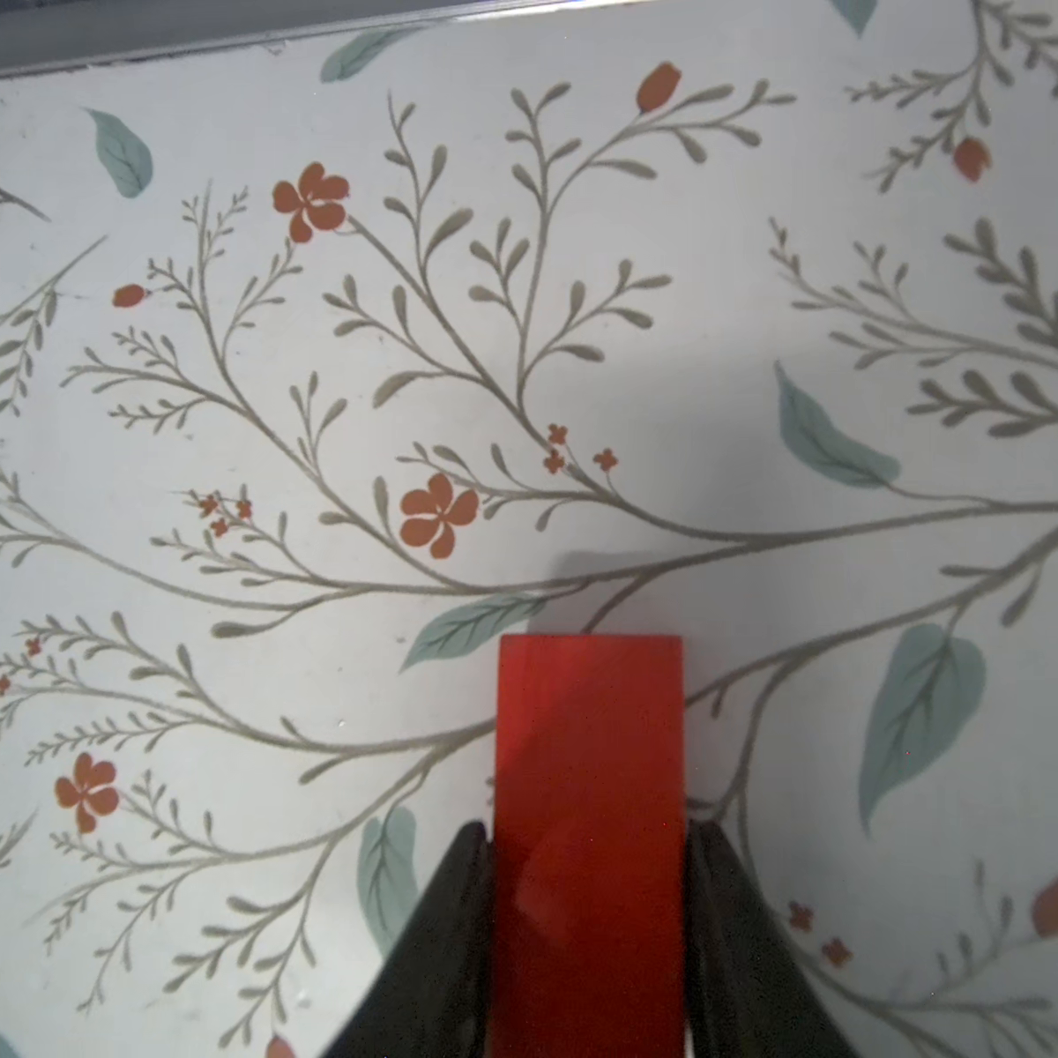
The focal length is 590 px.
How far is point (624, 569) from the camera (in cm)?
10.8
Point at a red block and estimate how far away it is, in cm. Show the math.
Position in the image: (589, 806)
Edges: (495, 846), (682, 846)
Size in pixels = 682 - 495 = 187 px
True size ≈ 2.6 cm
Distance = focal length * true size / size in pixels = 590 * 2.6 / 187 = 8.2 cm
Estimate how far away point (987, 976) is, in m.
0.09
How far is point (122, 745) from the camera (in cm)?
12.2
